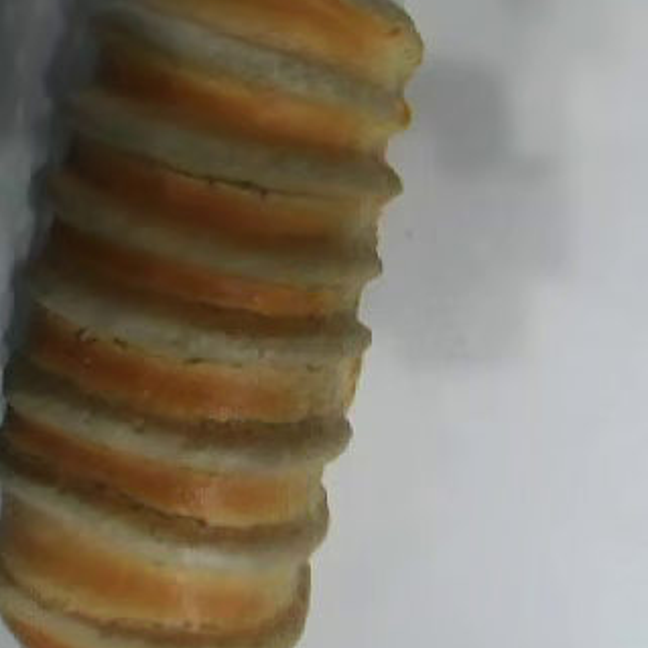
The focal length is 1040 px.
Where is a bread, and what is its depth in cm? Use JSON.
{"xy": [183, 372], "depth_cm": 19.5}
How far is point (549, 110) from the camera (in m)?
0.224
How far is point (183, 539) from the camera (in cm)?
19.7
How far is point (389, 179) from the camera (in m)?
0.213
